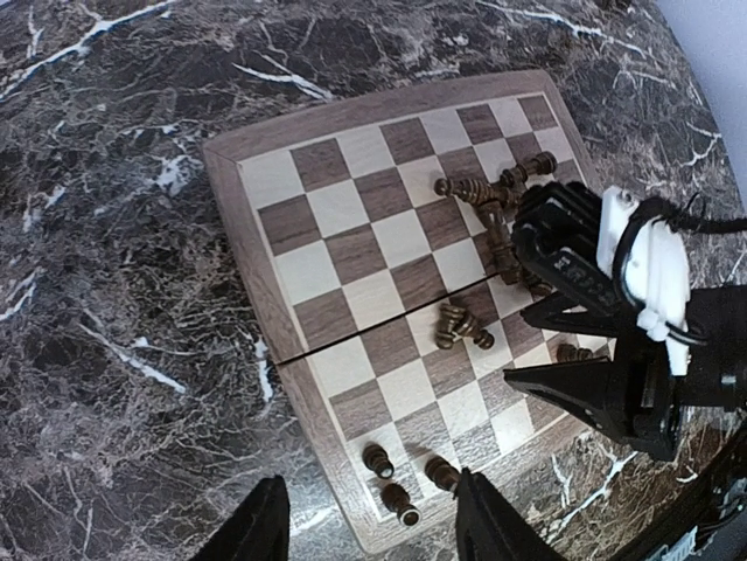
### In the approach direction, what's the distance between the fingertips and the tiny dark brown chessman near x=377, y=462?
roughly 9.5cm

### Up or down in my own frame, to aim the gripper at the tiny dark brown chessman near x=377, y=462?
down

